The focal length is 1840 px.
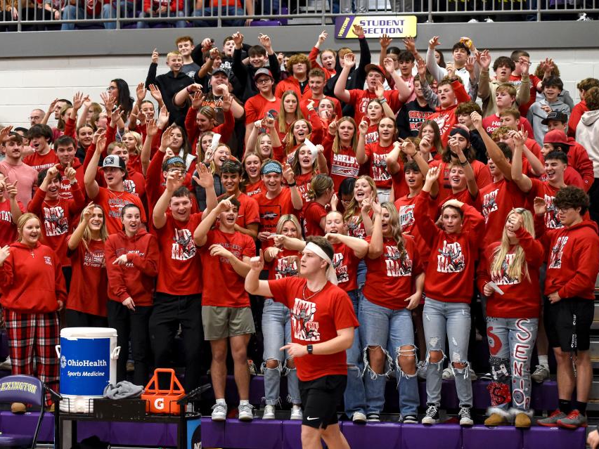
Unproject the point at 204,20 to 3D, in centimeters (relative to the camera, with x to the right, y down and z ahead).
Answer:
(-144, -309, 2776)

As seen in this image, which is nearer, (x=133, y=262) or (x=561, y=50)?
(x=133, y=262)

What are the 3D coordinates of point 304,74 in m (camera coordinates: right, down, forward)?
(0.06, -1.88, 22.97)

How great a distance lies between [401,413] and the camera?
15.9 m

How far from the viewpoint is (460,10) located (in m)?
27.3

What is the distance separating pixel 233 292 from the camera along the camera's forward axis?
53.8 ft

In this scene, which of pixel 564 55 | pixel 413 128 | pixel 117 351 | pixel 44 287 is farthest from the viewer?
pixel 564 55

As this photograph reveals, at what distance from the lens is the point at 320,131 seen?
20.0 m

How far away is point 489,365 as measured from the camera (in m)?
16.6

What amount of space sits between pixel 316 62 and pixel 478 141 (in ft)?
17.0

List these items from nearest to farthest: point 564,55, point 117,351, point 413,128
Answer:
point 117,351 → point 413,128 → point 564,55

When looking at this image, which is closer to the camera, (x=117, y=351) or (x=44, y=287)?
(x=117, y=351)

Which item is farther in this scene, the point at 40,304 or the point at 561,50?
the point at 561,50

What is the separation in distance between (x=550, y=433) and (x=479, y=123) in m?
3.28

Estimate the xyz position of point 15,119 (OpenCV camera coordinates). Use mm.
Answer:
(-4258, -1568, 27465)

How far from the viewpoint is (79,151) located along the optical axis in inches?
840

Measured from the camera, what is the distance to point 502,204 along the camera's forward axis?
16681mm

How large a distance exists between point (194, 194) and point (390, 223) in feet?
9.98

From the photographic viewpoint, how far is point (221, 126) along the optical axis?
838 inches

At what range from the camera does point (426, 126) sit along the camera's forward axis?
60.9 ft

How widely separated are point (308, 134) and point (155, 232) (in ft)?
8.62

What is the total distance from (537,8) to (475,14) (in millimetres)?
931

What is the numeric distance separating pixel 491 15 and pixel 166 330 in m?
12.1
